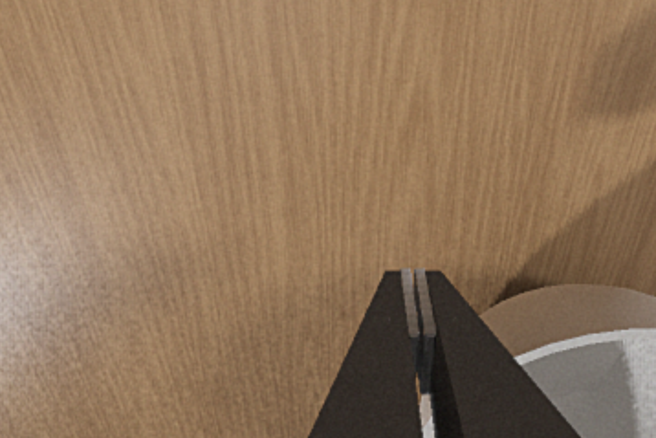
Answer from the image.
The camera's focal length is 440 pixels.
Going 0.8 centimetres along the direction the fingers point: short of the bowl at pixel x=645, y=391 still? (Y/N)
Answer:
Y
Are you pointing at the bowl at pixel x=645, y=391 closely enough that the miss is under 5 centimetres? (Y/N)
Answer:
N
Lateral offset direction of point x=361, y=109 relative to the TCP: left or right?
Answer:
Left
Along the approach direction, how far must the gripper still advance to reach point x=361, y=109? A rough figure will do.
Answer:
About 3 centimetres
